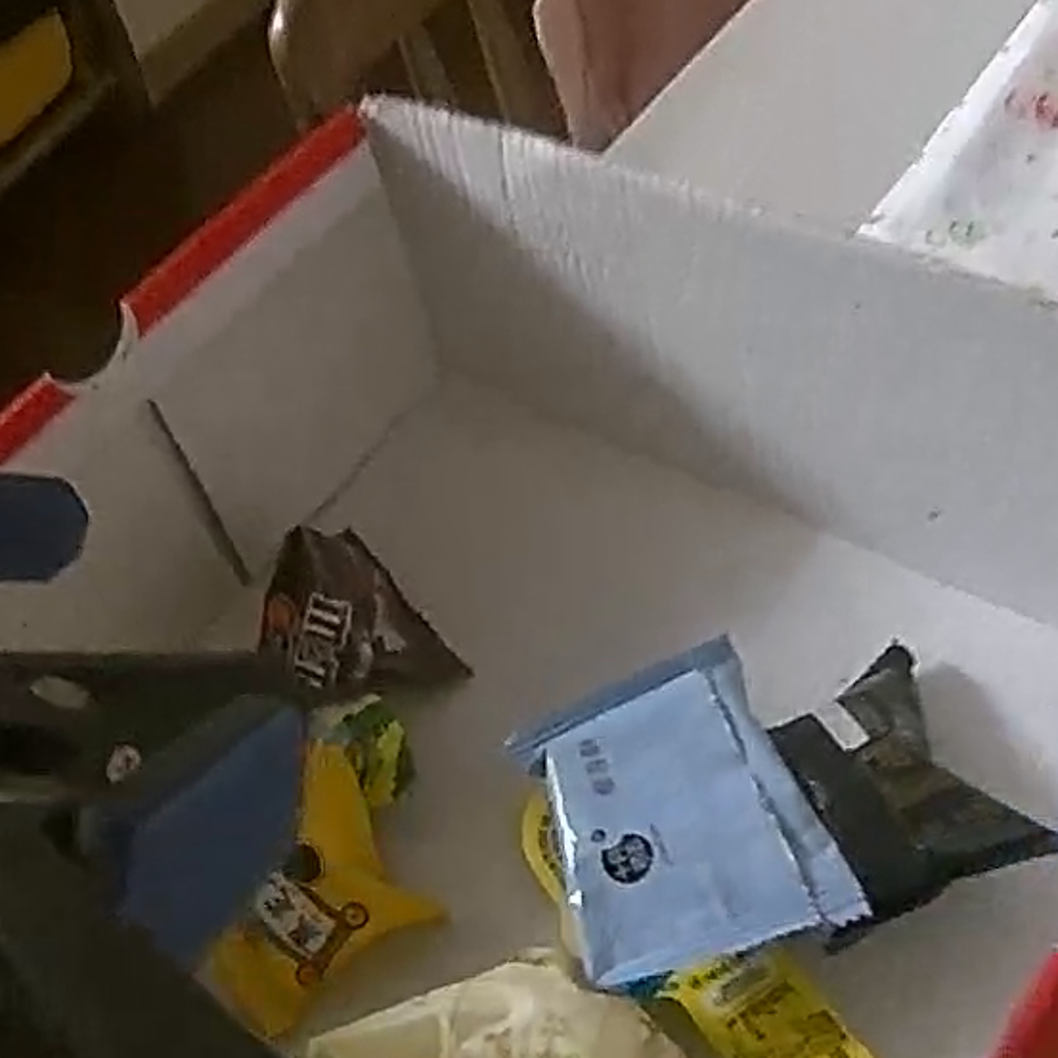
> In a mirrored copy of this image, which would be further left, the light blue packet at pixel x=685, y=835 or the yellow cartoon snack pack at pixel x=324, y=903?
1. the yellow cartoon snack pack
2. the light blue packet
2.
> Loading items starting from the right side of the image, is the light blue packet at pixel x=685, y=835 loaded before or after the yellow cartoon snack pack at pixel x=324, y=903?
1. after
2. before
2.
